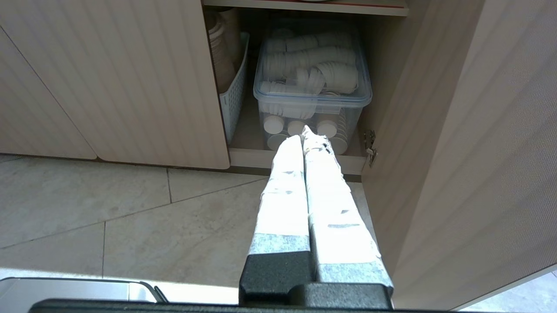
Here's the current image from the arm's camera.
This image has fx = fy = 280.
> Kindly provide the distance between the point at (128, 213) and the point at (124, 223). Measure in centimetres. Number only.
3.2
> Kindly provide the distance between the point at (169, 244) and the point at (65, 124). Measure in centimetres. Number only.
43.9
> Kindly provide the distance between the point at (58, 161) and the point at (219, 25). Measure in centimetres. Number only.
73.2
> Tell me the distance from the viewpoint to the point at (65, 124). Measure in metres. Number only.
0.760
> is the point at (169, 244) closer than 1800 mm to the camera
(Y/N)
Y
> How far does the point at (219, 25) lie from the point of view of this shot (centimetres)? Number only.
68.5
